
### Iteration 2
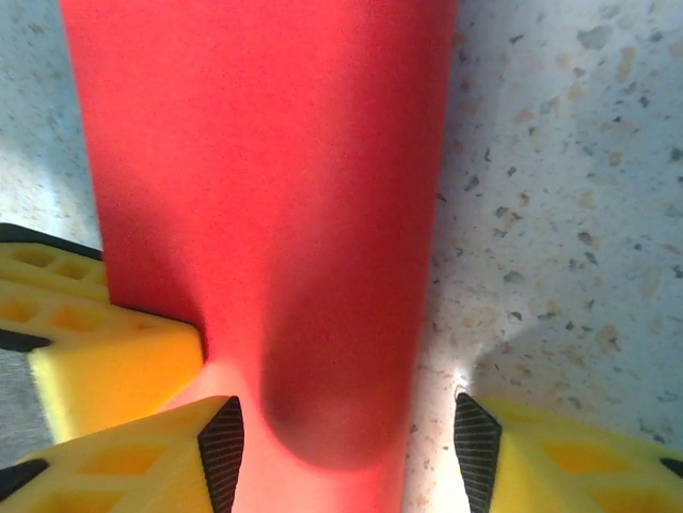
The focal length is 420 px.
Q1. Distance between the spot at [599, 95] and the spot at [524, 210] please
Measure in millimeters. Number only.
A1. 22


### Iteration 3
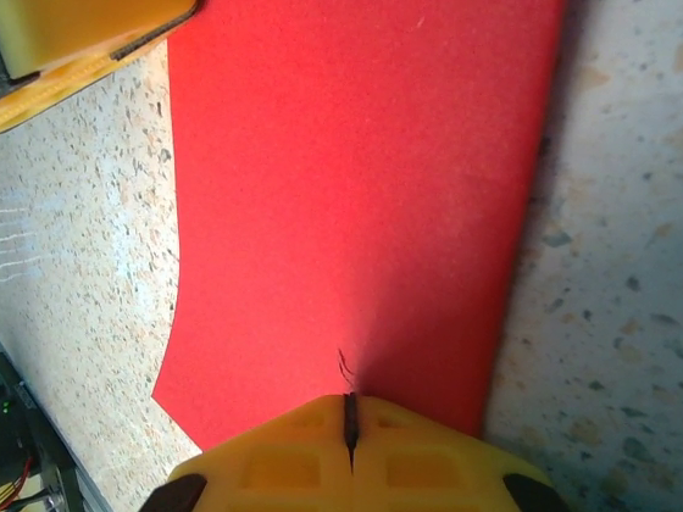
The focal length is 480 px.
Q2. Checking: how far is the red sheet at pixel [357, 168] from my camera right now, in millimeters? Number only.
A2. 77


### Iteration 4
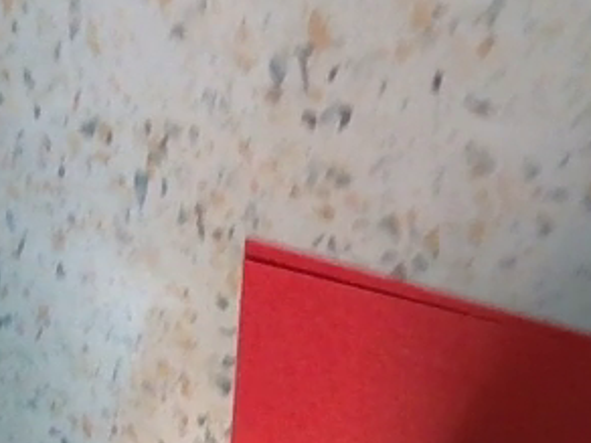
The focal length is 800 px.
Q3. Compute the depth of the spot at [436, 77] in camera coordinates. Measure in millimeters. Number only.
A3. 83

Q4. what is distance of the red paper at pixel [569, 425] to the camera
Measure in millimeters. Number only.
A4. 78


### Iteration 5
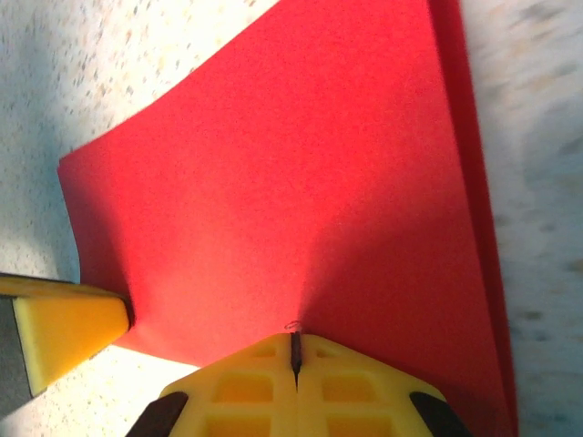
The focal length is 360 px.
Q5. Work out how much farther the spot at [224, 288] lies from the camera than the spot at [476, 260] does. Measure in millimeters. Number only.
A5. 47

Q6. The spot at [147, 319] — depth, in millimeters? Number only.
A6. 147

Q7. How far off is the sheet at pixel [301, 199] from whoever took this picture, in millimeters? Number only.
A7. 87

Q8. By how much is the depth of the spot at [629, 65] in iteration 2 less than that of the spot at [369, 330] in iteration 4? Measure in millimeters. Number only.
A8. 27

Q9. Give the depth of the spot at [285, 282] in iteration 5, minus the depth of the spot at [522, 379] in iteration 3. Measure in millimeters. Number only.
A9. 27

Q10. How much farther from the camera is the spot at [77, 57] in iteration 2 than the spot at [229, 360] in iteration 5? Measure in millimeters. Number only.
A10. 20

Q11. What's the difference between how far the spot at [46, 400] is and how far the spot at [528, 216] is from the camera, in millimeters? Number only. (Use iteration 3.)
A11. 298

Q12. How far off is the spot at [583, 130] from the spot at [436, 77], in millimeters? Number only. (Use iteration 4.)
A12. 17

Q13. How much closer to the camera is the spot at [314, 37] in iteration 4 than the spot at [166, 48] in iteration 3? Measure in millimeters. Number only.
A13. 20

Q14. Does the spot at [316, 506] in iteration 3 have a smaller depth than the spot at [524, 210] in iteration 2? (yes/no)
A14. Yes.

